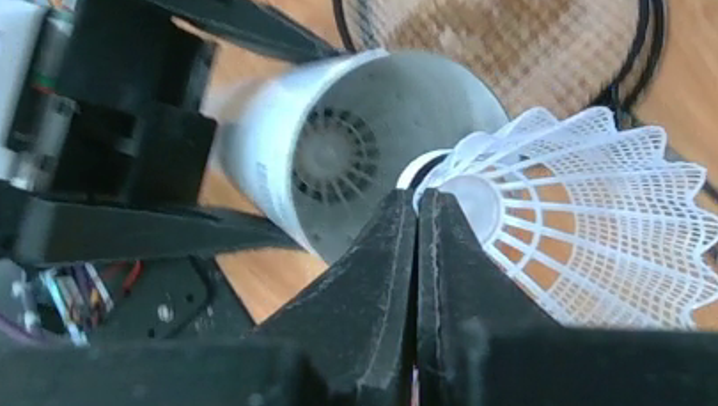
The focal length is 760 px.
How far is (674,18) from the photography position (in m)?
0.474

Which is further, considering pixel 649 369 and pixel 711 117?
pixel 711 117

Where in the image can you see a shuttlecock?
(577, 226)

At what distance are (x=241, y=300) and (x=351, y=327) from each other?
496 millimetres

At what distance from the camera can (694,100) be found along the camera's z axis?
1.519 feet

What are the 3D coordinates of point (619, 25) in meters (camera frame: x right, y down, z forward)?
(0.171, -0.116, 0.479)

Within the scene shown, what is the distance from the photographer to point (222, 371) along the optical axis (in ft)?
0.115

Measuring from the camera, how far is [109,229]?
26.9 cm

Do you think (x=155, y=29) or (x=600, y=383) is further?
(x=155, y=29)

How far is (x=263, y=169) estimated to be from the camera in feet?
0.799

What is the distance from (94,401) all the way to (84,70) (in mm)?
249

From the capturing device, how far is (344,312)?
0.087m

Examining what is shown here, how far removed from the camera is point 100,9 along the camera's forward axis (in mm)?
261

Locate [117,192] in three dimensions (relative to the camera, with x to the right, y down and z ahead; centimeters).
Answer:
(-9.3, -0.5, 30.5)

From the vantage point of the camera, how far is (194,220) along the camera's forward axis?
11.29 inches

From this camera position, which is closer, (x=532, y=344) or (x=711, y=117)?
(x=532, y=344)

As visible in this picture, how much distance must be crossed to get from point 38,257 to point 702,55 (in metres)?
0.400

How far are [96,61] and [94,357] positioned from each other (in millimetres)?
250
